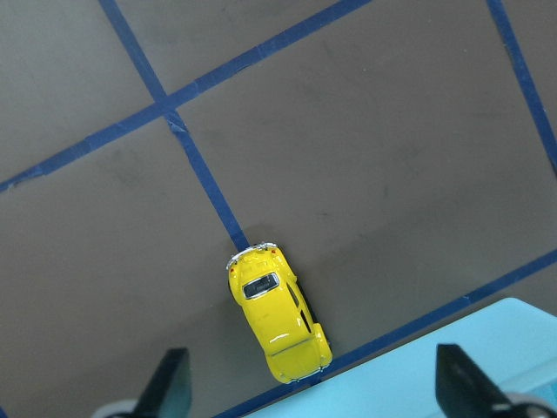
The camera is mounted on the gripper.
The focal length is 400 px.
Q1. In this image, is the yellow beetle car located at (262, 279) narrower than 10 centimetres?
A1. Yes.

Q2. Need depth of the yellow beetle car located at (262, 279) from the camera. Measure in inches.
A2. The depth is 11.1 inches.

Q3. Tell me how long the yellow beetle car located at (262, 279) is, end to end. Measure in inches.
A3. It's 4.0 inches long.

